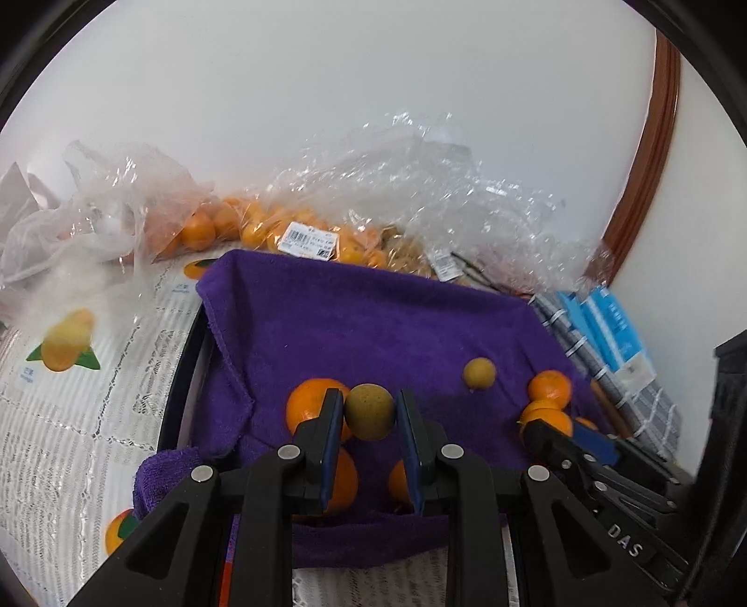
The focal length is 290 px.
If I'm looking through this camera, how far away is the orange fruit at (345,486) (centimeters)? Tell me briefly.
The z-distance from the camera to the orange fruit at (345,486) is 11 centimeters.

